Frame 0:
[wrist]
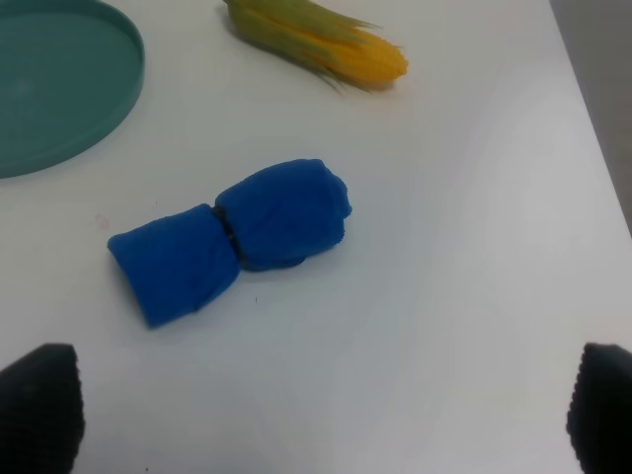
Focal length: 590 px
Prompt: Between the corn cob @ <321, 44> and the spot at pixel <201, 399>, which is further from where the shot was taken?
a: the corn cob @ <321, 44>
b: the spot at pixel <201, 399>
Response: a

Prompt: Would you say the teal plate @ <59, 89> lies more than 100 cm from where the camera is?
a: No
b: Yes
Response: a

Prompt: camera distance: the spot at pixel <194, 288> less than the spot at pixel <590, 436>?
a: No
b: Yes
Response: a

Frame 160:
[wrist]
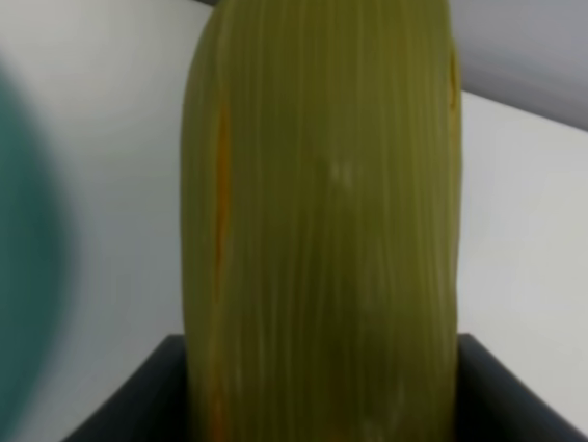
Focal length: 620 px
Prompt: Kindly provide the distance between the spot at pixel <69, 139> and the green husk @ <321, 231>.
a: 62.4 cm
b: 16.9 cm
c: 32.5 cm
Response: b

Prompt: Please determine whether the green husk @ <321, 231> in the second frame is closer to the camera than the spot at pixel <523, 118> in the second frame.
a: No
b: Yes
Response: b

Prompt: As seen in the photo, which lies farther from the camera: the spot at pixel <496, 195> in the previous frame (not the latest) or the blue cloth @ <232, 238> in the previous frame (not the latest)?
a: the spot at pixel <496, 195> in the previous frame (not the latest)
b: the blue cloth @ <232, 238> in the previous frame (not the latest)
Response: a

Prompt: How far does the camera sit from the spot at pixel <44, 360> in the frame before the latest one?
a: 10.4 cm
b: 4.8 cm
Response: a

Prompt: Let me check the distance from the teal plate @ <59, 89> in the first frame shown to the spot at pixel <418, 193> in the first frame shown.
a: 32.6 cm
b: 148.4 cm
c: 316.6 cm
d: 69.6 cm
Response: a

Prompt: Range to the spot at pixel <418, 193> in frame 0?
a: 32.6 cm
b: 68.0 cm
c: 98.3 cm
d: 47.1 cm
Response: d

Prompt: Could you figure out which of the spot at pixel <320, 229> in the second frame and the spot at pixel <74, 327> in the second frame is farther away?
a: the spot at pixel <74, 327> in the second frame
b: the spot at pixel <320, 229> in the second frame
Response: a

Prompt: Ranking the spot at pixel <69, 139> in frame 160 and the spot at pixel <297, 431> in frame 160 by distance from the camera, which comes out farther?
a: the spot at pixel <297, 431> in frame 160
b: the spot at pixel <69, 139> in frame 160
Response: b

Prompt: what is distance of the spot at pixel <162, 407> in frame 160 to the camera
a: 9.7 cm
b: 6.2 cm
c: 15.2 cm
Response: a

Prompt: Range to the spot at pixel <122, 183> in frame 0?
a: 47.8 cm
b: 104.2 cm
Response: a

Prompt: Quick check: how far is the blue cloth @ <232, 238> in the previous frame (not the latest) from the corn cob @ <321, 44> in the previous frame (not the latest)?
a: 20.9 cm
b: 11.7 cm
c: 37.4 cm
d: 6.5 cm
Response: a

